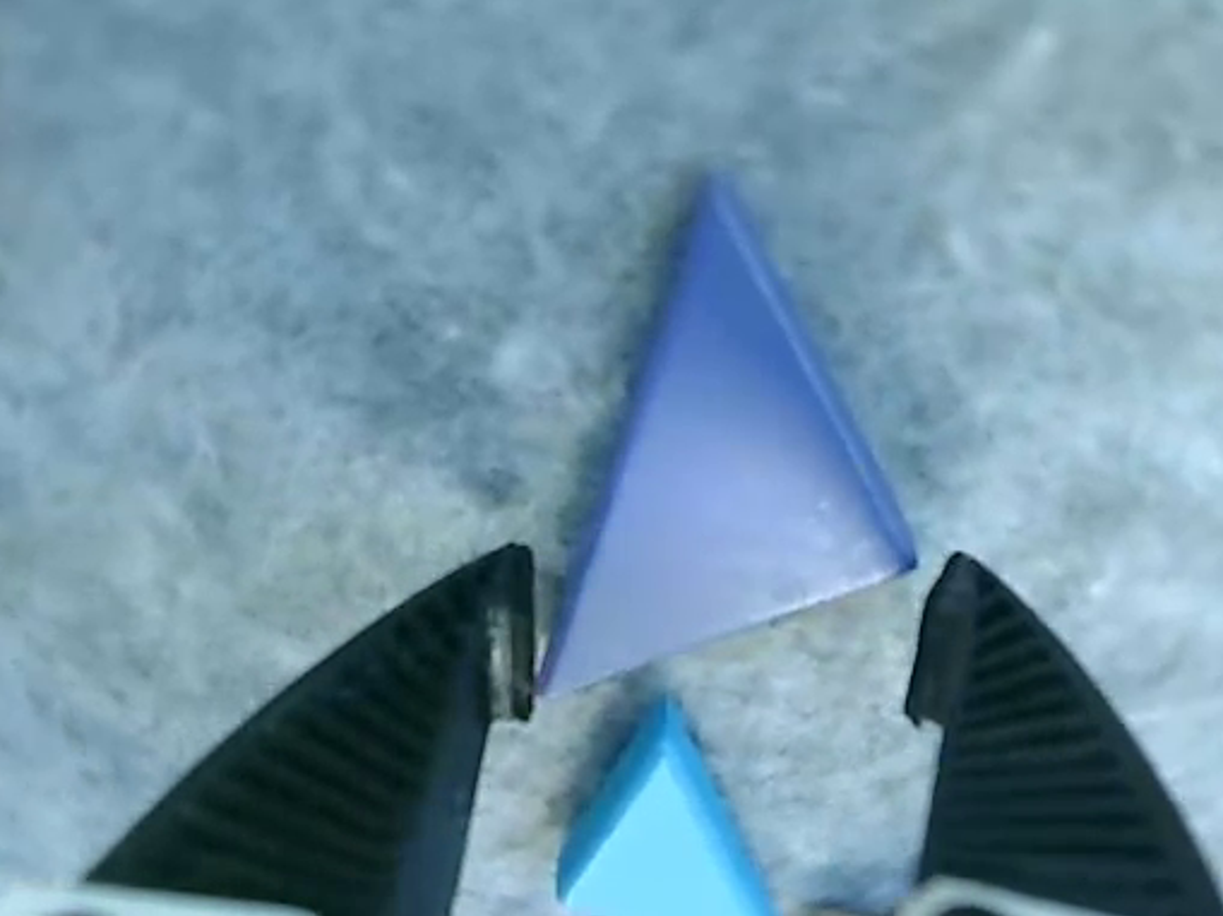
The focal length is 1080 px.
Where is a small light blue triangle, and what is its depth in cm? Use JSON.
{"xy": [659, 847], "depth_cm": 13.7}
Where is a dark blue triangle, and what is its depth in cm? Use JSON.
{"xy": [743, 462], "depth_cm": 11.5}
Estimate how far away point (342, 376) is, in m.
0.119
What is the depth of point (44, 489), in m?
0.128
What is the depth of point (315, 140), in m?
0.107
